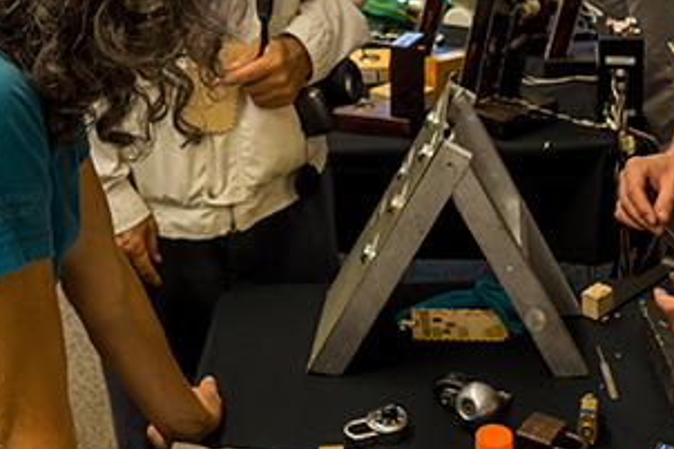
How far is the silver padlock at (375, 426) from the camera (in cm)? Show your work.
Edge pixels: (346, 438), (407, 411)
Actual size: about 8.4 cm
Size in pixels = sqrt((407 - 346)^2 + (438 - 411)^2) = 67 px
Focal length: about 1100 px
Depth = focal length * actual size / size in pixels = 1100 * 8.4 / 67 = 137.9 cm
